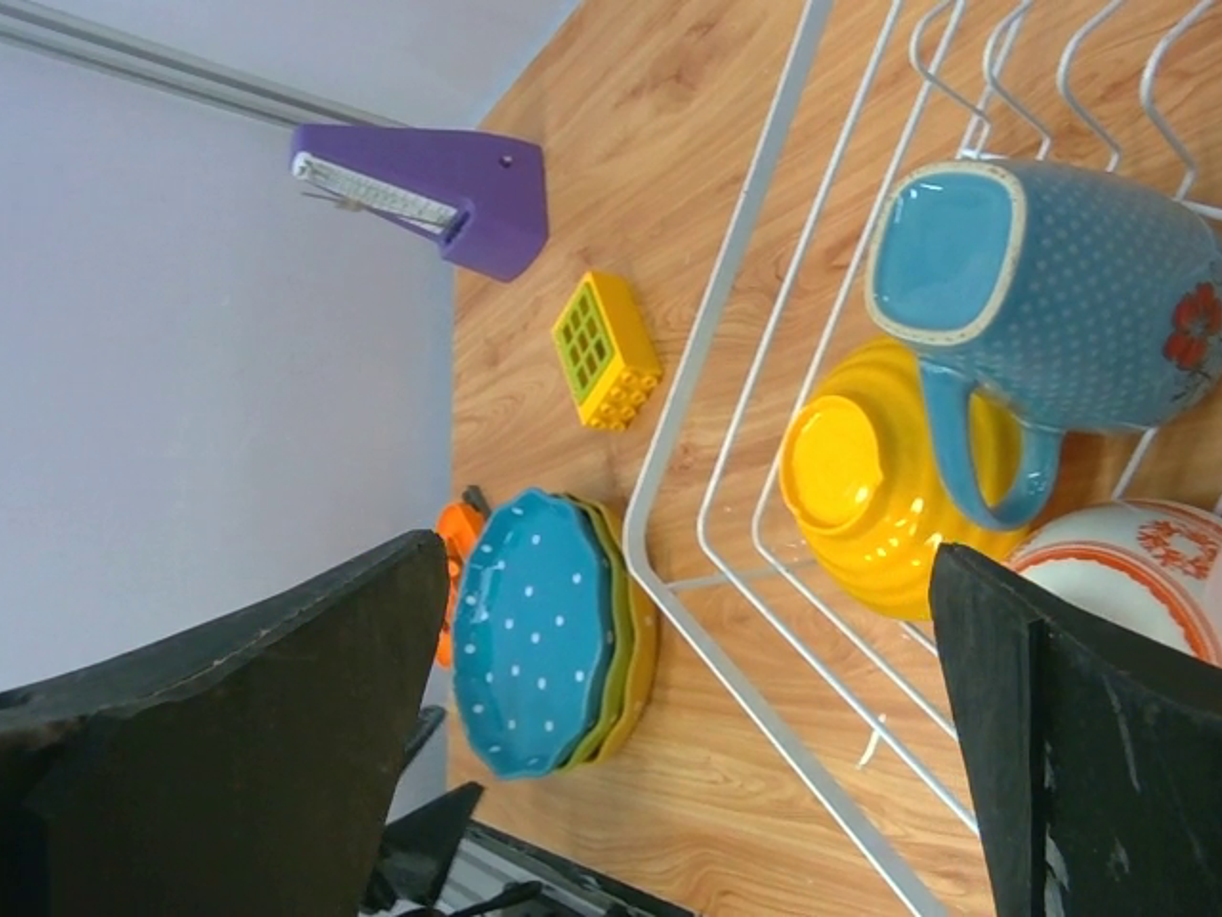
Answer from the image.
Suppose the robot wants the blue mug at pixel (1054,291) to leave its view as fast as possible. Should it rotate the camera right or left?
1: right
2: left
2
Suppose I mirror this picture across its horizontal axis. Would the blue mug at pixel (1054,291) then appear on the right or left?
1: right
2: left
1
